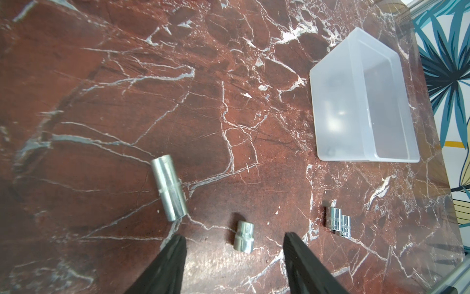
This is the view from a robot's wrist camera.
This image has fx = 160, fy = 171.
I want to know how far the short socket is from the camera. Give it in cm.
About 15.0 cm.
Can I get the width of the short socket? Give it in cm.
About 1.8 cm.
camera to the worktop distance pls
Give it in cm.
About 13.6 cm.
